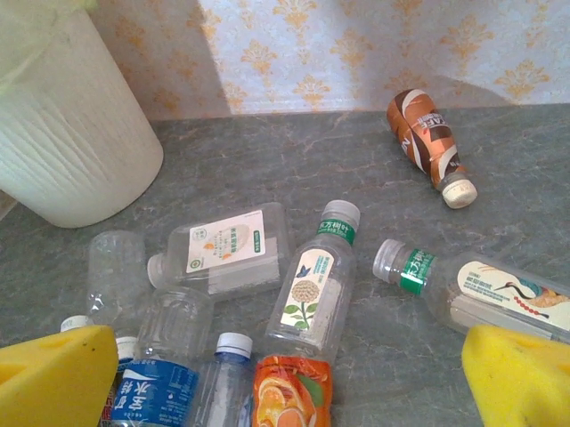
From the camera's view, which side of the green label at pixel x=337, y=227 faces away from the white label at pixel x=234, y=239, right or left, so a sideways reach there won't hit the white label at pixel x=234, y=239?
[A] left
[B] right
B
Would the white label at pixel x=234, y=239 need a longer hook than the colourful label at pixel x=291, y=386 to pull it in to the camera?
[A] no
[B] yes
B
If the green label at pixel x=337, y=227 were stacked directly on top of the white label at pixel x=234, y=239, which way would the green label at pixel x=337, y=227 have to shift sideways in the image: right or left?
[A] left
[B] right
A
